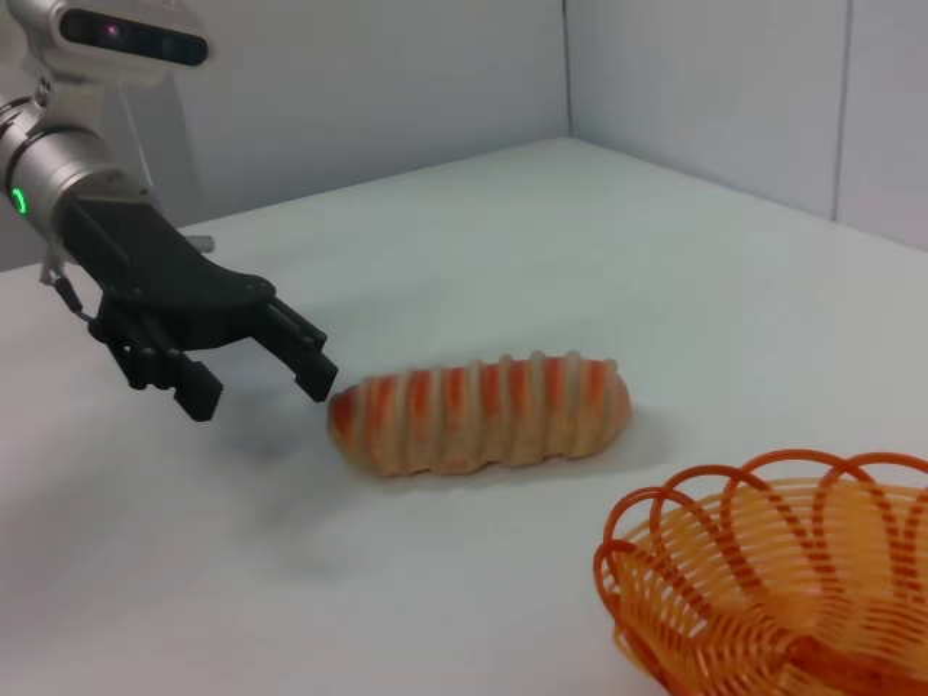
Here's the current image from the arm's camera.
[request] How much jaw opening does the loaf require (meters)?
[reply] 0.051
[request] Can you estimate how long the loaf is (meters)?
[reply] 0.149
